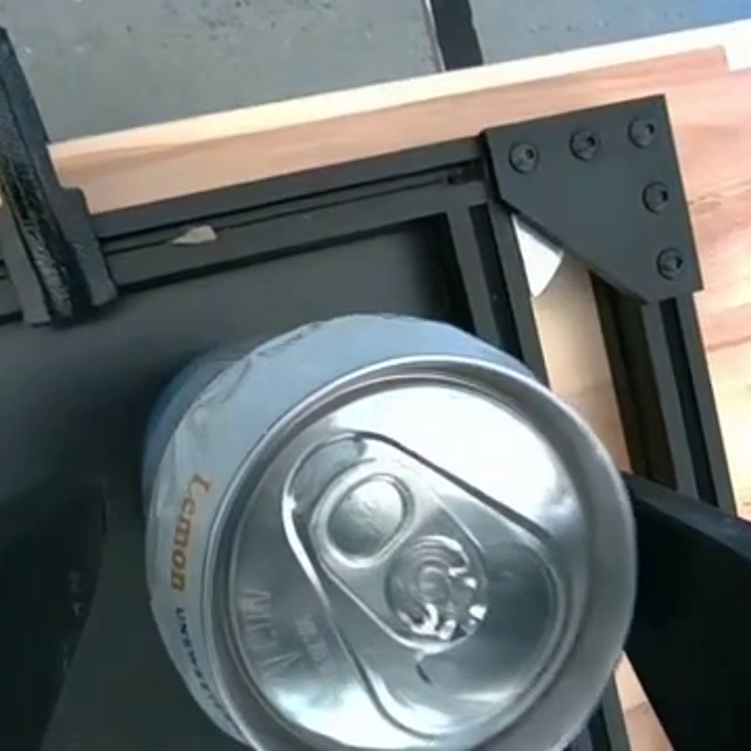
Input: What's the spacing between the jaw tips and the can?
1. 4.4 centimetres
2. 2.8 centimetres
3. 1.7 centimetres
Output: 2
